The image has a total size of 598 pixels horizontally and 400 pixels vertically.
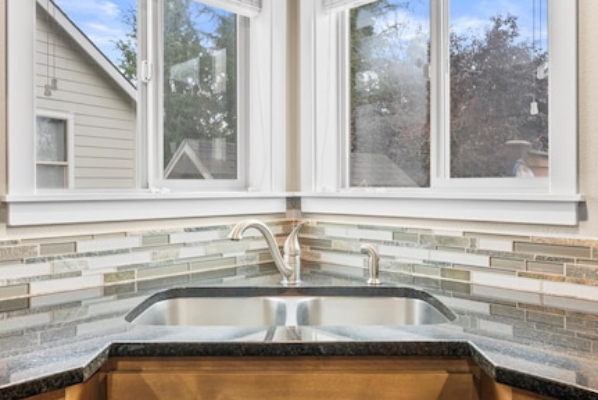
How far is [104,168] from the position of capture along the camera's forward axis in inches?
70.9

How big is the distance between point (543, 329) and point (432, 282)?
1.81ft

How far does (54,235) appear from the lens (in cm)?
156

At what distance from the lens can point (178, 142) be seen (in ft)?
6.61

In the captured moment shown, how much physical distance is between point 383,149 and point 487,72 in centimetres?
48

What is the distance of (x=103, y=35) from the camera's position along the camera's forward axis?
1801 mm

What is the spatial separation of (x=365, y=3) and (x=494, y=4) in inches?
19.9

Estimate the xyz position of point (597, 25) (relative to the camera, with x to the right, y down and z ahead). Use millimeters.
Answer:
(787, -460, 1429)

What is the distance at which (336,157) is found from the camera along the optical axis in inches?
87.2

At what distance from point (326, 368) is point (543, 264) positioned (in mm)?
779

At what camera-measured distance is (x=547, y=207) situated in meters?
1.52

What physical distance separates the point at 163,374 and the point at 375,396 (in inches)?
17.1

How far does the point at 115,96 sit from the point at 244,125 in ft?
1.86

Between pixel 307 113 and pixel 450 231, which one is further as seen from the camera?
pixel 307 113

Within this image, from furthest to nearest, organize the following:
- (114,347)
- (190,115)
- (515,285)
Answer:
(190,115) → (515,285) → (114,347)

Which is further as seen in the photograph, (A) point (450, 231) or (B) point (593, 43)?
(A) point (450, 231)

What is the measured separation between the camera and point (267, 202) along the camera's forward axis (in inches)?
84.3

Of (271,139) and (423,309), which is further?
(271,139)

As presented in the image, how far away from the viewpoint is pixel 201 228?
6.32 feet

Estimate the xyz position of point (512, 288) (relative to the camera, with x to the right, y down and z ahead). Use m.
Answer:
(0.63, 0.26, 1.60)

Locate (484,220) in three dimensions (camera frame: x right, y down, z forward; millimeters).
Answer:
(567, 61, 1663)

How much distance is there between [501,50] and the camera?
177 centimetres

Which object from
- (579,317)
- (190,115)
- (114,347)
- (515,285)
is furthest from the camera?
(190,115)
